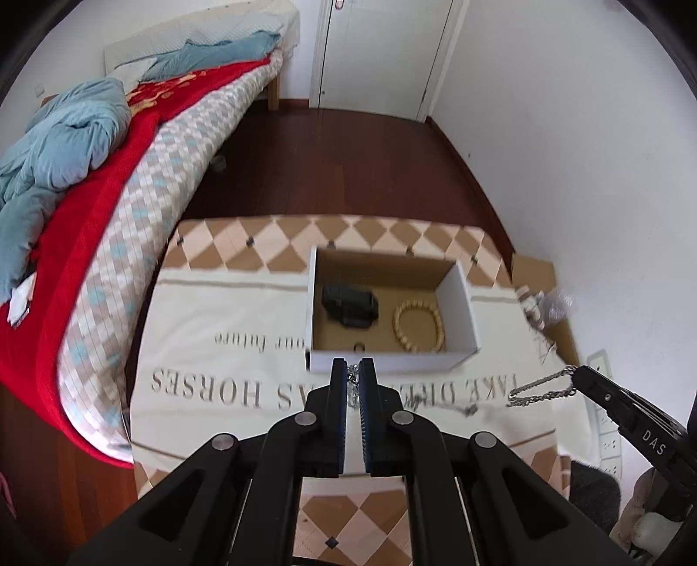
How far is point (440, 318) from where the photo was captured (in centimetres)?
34.5

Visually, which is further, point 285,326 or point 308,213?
point 308,213

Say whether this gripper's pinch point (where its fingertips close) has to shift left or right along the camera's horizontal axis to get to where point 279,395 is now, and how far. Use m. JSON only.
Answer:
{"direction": "left", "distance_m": 0.077}

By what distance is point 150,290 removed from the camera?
1.255 feet

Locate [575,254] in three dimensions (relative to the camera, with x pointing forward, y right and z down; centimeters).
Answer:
(68.3, 79.0, -14.5)

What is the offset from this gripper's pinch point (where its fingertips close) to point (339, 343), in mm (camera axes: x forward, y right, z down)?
(183, -13, 22)

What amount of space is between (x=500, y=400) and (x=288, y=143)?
156.0 centimetres

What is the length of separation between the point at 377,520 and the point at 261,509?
26.6 cm

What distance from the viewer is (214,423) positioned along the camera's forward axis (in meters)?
0.24

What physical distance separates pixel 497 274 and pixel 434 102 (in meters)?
2.00

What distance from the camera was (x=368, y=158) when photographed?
1.35 meters

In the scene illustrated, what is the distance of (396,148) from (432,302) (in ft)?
4.79

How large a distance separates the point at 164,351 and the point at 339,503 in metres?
0.27

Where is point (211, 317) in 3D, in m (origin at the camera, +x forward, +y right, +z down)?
(0.305, -0.175, 0.028)

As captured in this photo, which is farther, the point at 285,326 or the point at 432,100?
the point at 432,100

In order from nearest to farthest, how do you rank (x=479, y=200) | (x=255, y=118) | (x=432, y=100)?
(x=479, y=200) < (x=255, y=118) < (x=432, y=100)

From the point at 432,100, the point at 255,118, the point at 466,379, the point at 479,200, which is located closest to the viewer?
the point at 466,379

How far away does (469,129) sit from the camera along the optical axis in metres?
1.28

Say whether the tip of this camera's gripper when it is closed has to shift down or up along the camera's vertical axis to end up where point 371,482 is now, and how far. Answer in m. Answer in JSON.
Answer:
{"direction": "down", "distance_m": 0.165}

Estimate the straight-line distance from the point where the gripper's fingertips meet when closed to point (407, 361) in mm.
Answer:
152

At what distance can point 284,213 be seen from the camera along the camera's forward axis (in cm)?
102.7

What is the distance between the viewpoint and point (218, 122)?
2.003 feet

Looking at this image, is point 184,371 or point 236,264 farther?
point 236,264

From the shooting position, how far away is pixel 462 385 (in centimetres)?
30.7

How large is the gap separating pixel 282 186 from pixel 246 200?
182mm

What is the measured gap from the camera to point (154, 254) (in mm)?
377

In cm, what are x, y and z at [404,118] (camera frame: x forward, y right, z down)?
(181.1, 44.6, -145.1)
